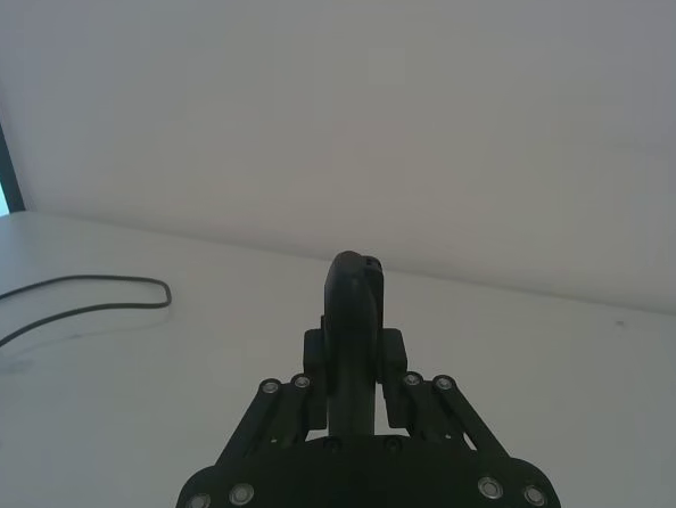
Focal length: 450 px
Query: Quick one: depth of pixel 161,215, in cm?
Result: about 68.7 cm
Query: Report the depth value at pixel 192,373. Measure in cm.
Result: about 39.1 cm
Query: How far does the camera sit from pixel 290,469, in cm?
Result: about 10.6 cm
Query: Can you measure pixel 341,111 to pixel 348,463, in cm?
Result: about 48.7 cm
Query: Would you say pixel 341,111 or pixel 480,48 is farther from the camera?
Result: pixel 341,111
